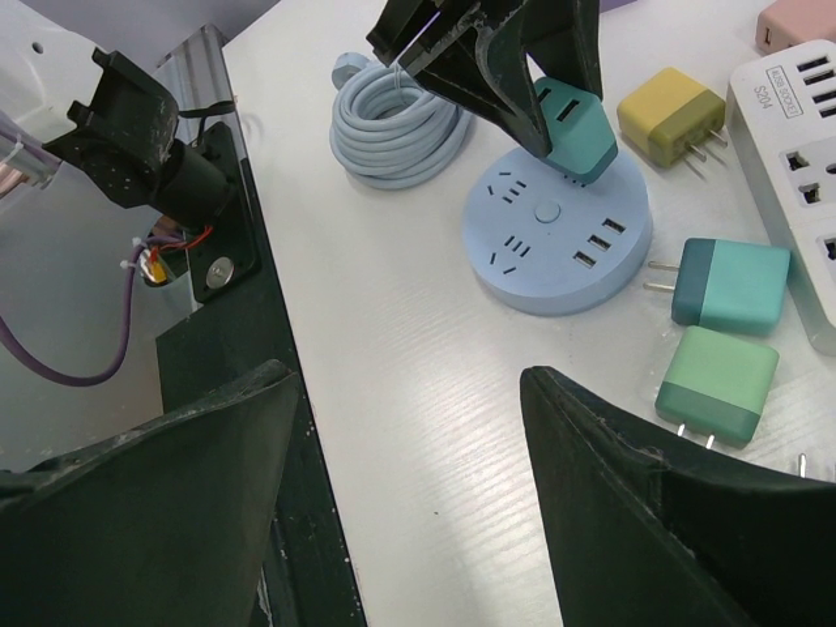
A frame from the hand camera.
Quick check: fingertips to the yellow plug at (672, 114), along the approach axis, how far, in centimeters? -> About 19 cm
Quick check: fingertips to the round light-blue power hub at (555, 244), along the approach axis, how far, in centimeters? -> About 13 cm
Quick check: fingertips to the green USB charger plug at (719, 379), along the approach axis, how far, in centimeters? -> About 4 cm
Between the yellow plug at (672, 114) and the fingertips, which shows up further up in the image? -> The yellow plug at (672, 114)
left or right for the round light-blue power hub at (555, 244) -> Right
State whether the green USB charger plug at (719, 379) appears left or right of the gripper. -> Right
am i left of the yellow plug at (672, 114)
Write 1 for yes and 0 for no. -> 1
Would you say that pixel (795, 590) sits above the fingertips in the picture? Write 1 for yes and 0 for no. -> 0
